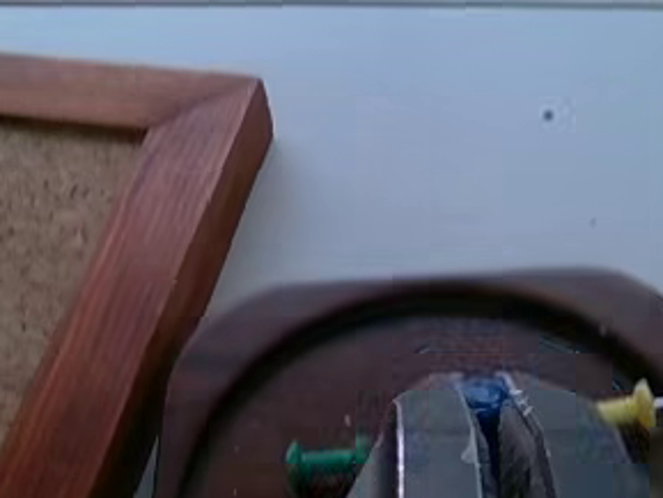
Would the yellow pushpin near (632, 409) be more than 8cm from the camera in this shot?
yes
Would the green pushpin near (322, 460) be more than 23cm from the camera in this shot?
no
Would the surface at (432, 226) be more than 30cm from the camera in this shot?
no
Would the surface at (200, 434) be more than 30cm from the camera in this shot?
no
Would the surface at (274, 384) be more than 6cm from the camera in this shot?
yes
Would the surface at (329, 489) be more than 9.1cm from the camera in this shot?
yes
